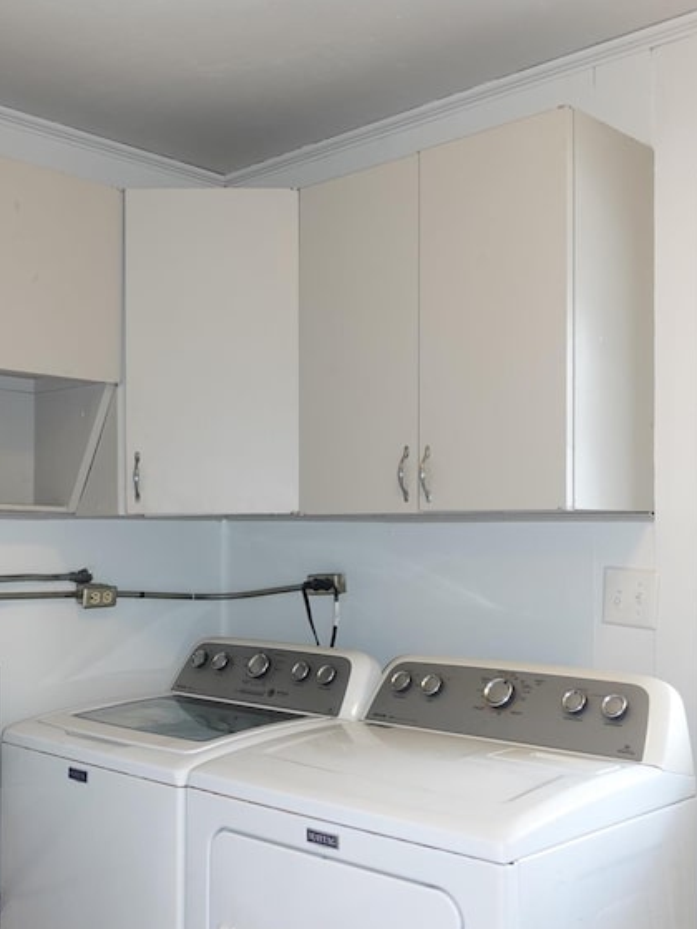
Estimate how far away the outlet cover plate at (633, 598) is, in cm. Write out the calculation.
Edge pixels: (629, 568), (629, 628)
Real size ~ 13.0 cm
Size in the image = 628 - 568 = 60 px
Focal length ~ 1100 px
Depth = focal length * real size / size in the image = 1100 * 13.0 / 60 = 238.3 cm
